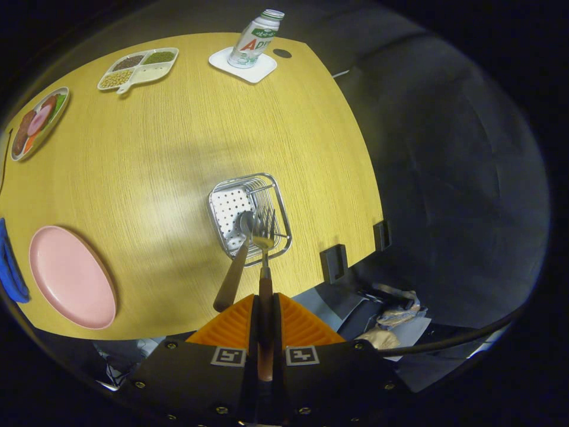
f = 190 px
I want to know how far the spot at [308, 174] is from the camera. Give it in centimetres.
35.5
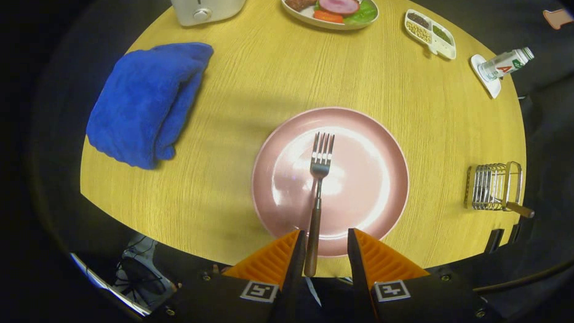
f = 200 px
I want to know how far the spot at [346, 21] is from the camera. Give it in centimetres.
27.5
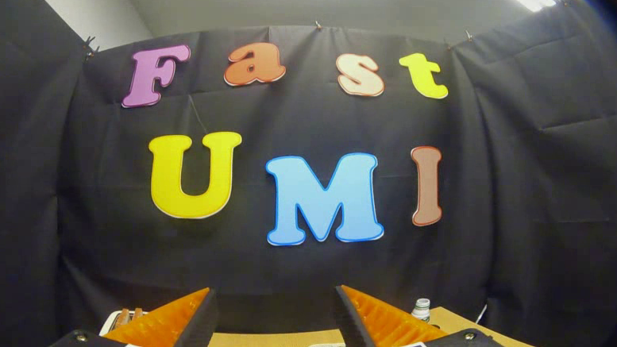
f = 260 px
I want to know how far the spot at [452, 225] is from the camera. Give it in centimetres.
84.4
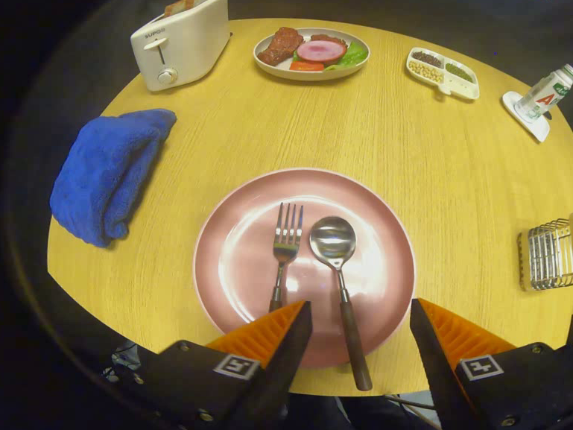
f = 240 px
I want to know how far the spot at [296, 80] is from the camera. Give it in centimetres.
33.3
